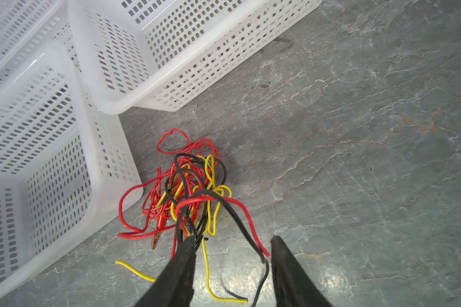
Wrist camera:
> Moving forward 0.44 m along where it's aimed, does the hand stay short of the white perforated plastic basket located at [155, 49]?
nope
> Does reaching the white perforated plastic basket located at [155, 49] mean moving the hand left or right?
left
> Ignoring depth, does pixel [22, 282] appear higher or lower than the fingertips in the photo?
lower
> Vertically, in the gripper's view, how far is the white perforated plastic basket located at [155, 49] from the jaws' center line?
up 0.097 m
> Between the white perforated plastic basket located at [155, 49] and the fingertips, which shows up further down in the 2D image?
the fingertips
